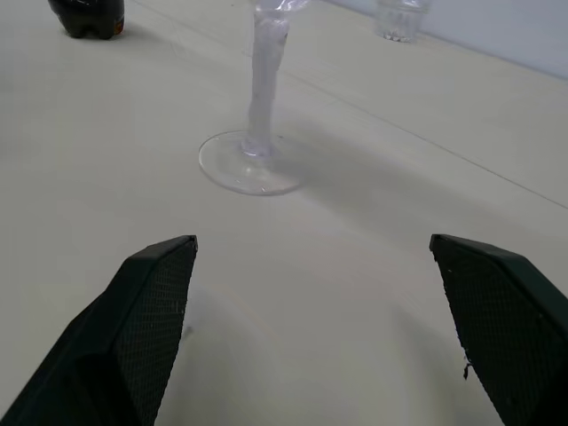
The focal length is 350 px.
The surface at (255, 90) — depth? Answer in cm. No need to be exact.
Estimated at 19 cm.

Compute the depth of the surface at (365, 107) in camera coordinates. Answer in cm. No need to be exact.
I'd say 32 cm.

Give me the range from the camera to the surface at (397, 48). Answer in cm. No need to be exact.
Its depth is about 47 cm.

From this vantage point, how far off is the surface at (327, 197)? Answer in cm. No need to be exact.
About 21 cm from the camera.

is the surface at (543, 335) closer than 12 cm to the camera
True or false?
True.

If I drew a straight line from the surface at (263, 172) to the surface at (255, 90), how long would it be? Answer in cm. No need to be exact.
They're about 5 cm apart.

